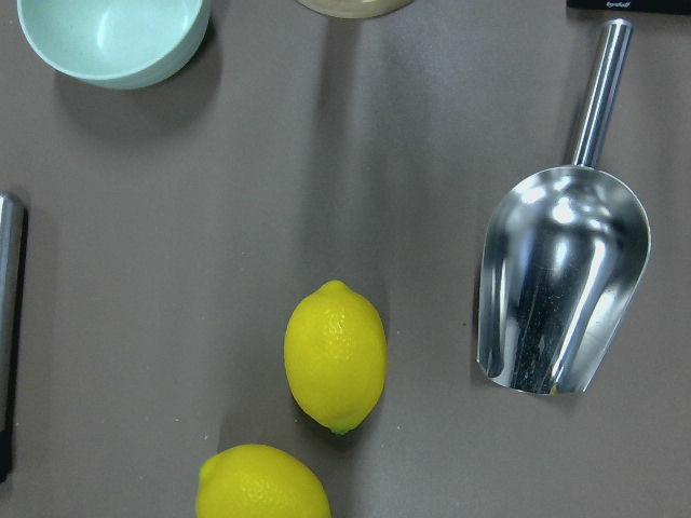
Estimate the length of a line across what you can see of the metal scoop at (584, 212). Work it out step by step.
Actual size ~ 8.7 cm
Opposite edges: (518, 182), (650, 243)
Size in pixels = sqrt((650 - 518)**2 + (243 - 182)**2) = 145 px
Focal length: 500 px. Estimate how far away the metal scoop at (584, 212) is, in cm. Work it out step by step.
Distance from the camera = focal length * actual size / size in pixels = 500 * 8.7 / 145 = 30.0 cm
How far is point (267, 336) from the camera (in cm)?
35.6
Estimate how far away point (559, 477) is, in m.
0.33
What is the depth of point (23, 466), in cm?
35.9
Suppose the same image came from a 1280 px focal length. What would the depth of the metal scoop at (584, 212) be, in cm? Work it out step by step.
Distance from the camera = focal length * actual size / size in pixels = 1280 * 8.7 / 145 = 76.8 cm
